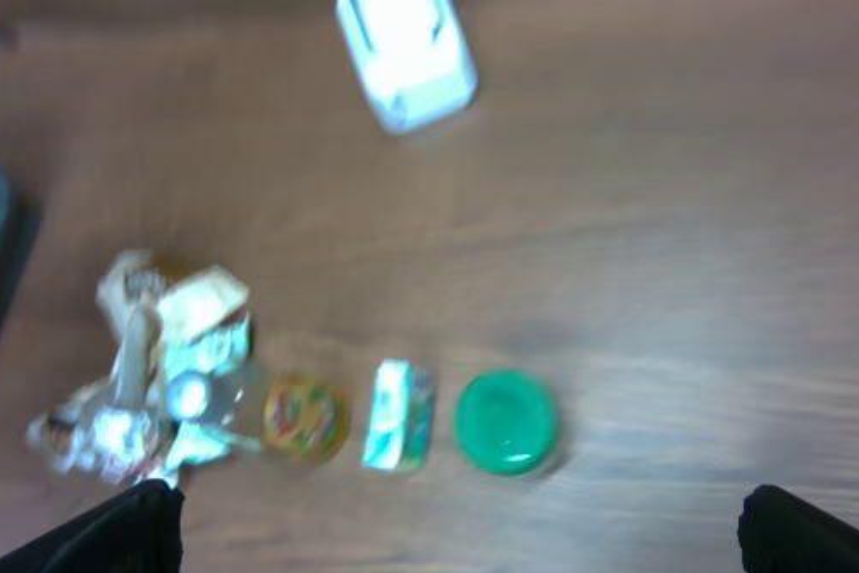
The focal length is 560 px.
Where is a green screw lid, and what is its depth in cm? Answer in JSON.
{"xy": [508, 422], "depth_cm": 34.8}
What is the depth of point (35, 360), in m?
0.568
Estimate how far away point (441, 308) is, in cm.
47.3
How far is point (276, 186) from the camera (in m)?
0.558
